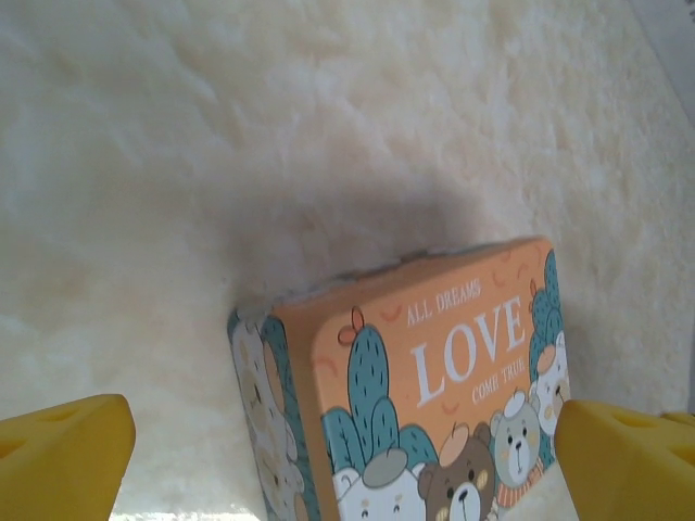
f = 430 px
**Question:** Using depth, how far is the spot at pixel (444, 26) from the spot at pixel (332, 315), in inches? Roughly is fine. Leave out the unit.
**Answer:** 10

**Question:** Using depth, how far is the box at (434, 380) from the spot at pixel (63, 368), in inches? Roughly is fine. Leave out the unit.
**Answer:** 6

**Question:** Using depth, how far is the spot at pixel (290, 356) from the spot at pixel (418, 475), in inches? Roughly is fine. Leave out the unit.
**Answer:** 3

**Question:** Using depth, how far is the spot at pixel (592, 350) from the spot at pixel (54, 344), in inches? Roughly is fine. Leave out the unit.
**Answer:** 19

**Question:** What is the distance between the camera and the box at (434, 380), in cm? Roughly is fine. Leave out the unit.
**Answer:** 18

